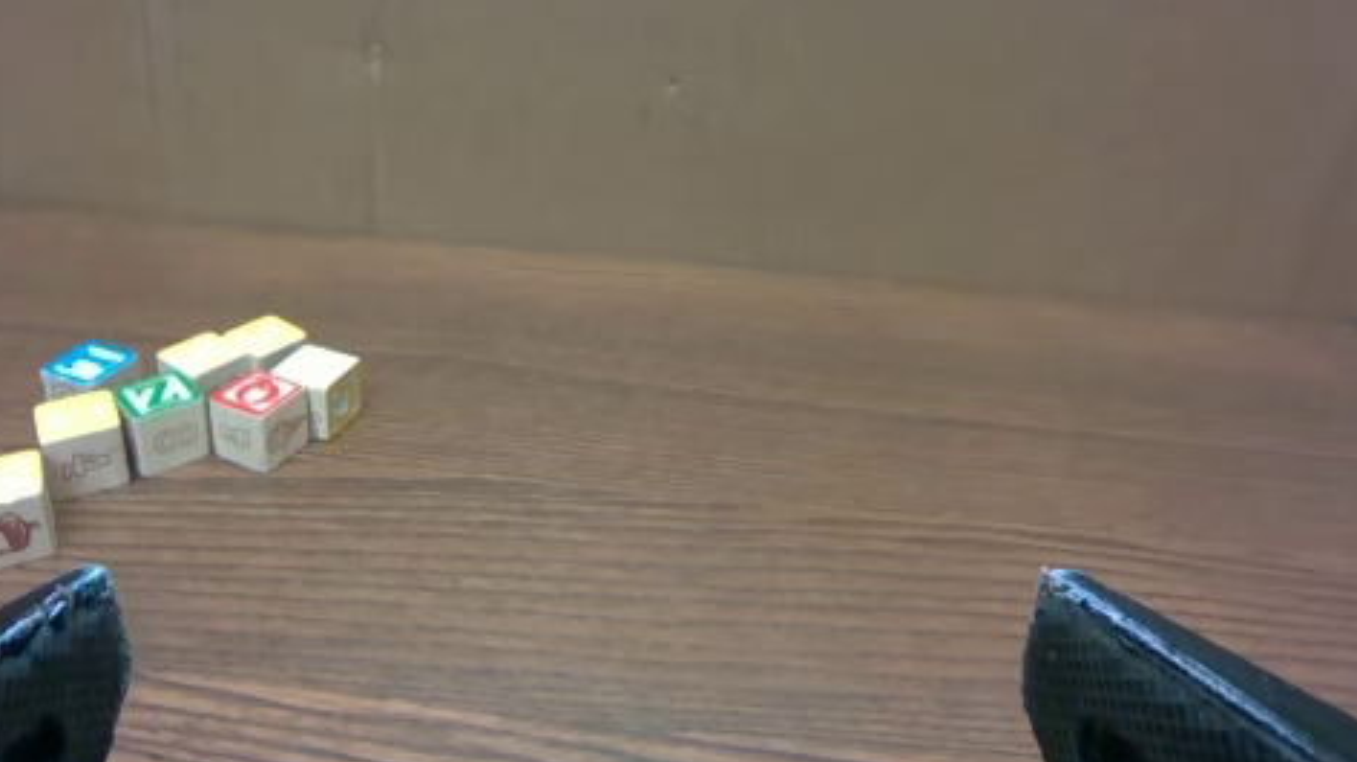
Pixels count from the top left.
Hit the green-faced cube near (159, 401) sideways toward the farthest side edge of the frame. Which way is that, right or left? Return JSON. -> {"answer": "right"}
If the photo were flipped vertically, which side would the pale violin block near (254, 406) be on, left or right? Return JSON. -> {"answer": "left"}
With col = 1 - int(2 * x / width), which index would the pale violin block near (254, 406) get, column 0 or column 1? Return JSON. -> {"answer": "column 1"}
